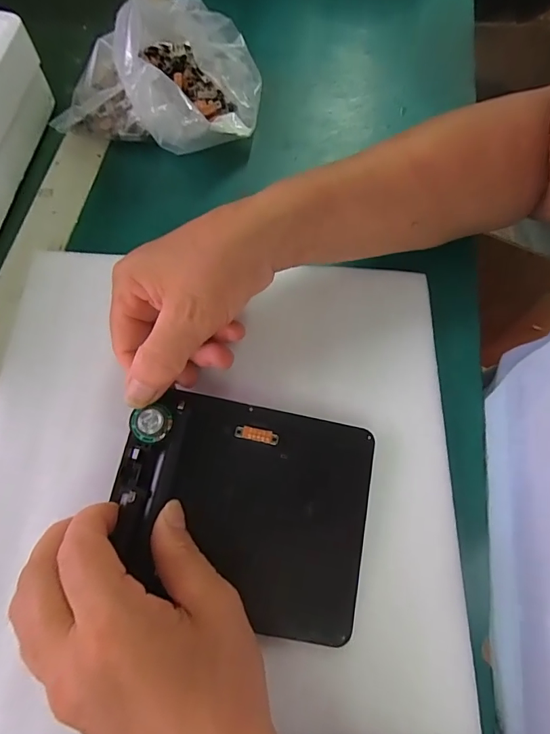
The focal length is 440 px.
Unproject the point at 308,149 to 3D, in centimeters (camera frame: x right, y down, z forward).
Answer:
(2.8, -17.9, 36.2)

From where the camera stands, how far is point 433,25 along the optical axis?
443 millimetres

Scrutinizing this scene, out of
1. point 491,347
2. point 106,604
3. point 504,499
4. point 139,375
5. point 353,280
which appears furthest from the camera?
point 491,347

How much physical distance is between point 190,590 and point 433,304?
0.780ft

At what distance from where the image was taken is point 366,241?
0.861ft

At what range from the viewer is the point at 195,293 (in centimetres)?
21.0

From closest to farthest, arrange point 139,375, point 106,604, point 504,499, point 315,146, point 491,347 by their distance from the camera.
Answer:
point 106,604 → point 139,375 → point 504,499 → point 315,146 → point 491,347

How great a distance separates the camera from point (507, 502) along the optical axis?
9.44 inches

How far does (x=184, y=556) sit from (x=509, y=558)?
17.2cm

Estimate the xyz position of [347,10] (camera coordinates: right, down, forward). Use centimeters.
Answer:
(7.5, -36.7, 45.2)

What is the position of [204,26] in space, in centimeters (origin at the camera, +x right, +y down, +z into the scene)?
(-5.3, -25.7, 33.4)

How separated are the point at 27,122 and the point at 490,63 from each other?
67.0 cm

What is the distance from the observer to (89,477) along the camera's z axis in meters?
0.248

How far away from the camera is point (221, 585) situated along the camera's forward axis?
19.2cm

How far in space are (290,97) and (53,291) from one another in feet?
0.859

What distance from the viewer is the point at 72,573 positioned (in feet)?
0.559

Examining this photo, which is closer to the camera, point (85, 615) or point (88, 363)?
point (85, 615)

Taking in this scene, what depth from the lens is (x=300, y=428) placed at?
0.247m

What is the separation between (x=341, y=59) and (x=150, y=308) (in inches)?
13.29

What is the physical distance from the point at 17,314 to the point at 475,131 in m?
0.308

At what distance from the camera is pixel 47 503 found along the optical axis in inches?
9.43

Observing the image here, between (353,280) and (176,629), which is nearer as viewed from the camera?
(176,629)

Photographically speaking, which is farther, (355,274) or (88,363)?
(355,274)
